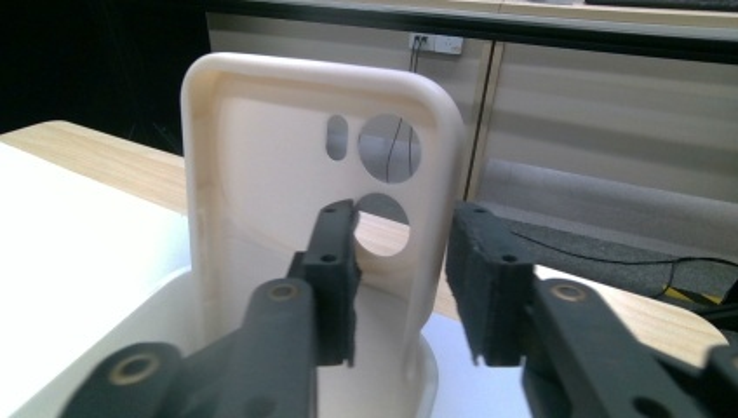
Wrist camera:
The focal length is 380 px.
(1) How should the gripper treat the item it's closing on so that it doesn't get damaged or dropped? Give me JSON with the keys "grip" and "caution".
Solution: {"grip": "Pinch the side edge firmly but gently", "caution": "Avoid squeezing hard enough to bend the thin wall, and keep the fingers from catching in the cutouts"}
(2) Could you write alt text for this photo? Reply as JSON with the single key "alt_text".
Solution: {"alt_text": "A dark gripper holds the edge of an upright cream phone case above a table with a white surface and wood-look edges."}
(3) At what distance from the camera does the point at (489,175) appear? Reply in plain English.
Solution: 1424 mm from the camera.
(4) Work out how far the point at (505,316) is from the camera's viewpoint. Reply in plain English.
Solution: The camera is 74 mm from the point at (505,316).
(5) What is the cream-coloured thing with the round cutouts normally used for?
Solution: It is a phone case, used to protect a phone from knocks and scratches.
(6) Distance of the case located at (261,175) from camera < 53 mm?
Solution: no
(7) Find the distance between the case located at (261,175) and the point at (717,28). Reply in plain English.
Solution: I'd say 966 mm.
